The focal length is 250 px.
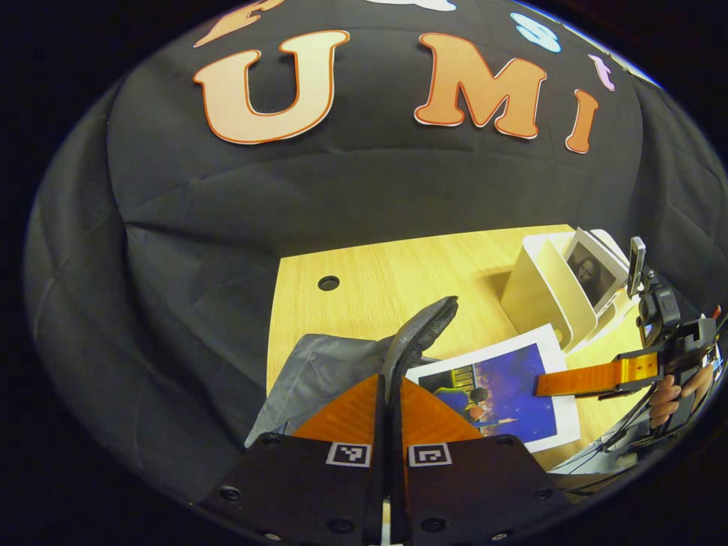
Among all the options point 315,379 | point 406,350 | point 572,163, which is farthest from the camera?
point 572,163

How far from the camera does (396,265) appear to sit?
67.7cm

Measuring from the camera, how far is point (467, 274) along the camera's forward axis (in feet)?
2.046

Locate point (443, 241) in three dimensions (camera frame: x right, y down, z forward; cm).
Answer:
(25.4, -11.7, 74.8)

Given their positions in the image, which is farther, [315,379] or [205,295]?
[205,295]

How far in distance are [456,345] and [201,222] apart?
0.730m

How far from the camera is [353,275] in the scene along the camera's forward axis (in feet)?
2.156

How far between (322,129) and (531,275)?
56.1cm

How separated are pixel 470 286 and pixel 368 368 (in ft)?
1.208

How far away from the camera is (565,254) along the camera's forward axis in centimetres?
42.9

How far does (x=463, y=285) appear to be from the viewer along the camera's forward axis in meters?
0.595

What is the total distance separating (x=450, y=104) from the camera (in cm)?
40.5

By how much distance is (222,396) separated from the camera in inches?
28.60

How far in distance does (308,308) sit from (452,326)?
0.345m

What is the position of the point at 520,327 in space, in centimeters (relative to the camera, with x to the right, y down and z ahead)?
(35.4, 13.9, 45.6)

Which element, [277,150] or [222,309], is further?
[222,309]

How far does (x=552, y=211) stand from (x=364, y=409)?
1009 mm

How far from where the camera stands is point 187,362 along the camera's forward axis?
2.147ft

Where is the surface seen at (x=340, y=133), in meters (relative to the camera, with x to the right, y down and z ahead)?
(-0.058, -0.351, 0.454)

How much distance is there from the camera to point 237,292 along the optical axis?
0.737 meters

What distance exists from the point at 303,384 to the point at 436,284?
1.376ft

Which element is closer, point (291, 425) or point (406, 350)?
point (406, 350)

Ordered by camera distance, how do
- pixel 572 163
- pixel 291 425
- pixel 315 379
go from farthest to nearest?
pixel 572 163 → pixel 315 379 → pixel 291 425
